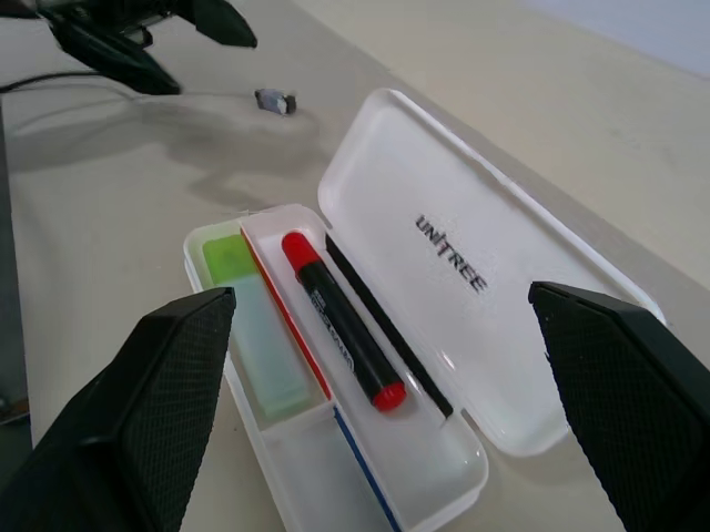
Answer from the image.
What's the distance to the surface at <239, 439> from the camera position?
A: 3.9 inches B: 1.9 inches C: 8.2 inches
C

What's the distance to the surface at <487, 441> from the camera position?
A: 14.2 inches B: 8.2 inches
B

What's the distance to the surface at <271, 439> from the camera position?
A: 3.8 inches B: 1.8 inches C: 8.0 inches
C

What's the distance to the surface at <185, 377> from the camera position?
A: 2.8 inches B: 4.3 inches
A

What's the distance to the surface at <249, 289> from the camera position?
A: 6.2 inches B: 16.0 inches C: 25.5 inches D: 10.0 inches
D

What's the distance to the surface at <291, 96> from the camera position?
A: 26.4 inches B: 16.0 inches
B

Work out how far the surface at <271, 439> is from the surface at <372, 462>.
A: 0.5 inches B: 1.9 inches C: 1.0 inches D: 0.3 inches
B

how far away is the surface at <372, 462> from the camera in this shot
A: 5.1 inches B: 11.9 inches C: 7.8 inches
C

